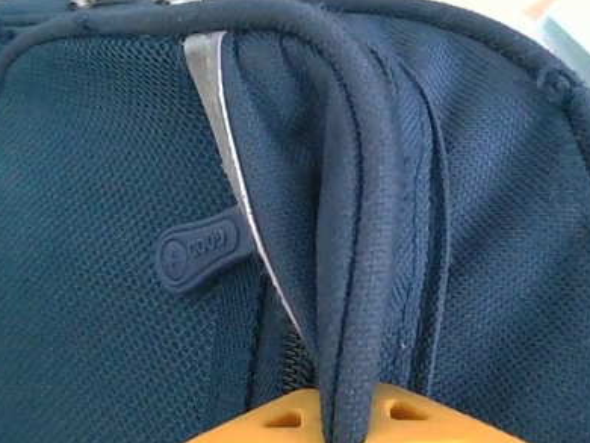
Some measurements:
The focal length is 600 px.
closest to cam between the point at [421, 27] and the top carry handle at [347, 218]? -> The top carry handle at [347, 218] is in front.
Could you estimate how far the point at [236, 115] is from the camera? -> That's 10.2 cm.
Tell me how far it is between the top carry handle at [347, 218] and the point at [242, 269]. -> I'd say 3.3 cm.
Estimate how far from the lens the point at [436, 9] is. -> Somewhere near 11.8 cm.
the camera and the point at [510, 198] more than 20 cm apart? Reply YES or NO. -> NO
